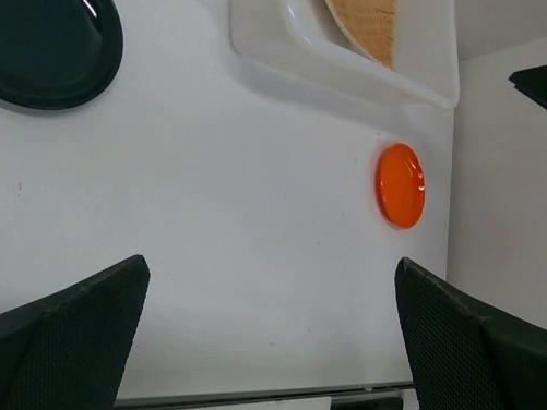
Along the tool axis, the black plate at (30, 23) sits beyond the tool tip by 10 in.
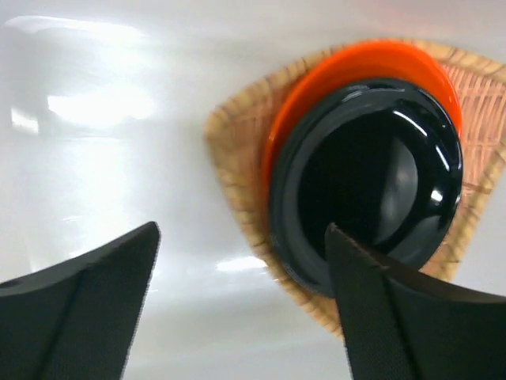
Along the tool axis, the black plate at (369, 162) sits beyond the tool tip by 3 in.
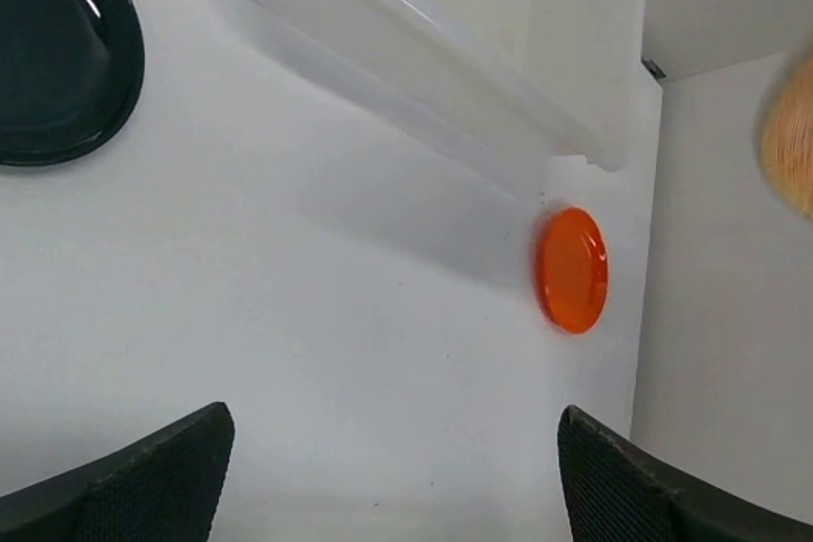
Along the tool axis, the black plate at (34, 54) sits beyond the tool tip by 9 in.
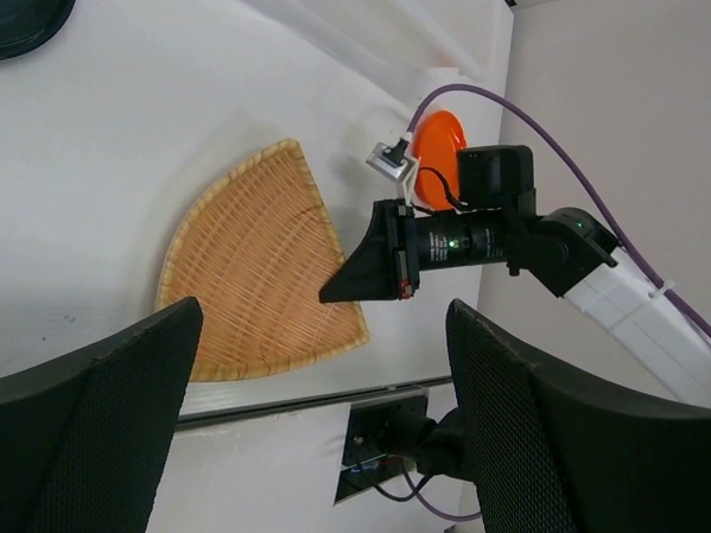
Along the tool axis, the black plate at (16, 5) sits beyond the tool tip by 8 in.
